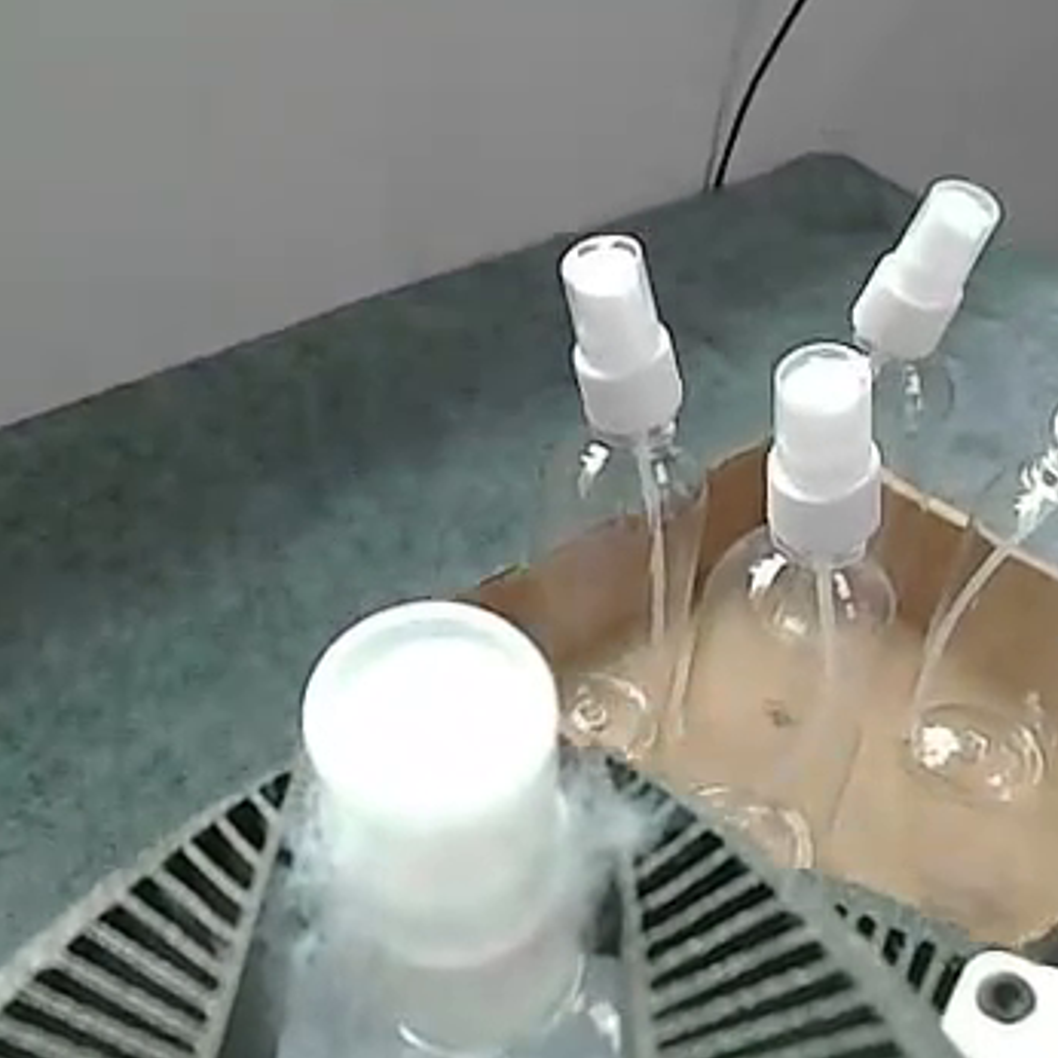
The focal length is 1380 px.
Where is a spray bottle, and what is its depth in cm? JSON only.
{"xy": [793, 613], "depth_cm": 29.3}
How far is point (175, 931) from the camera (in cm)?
10.2
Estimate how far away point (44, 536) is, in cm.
45.9
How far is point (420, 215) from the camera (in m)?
0.578
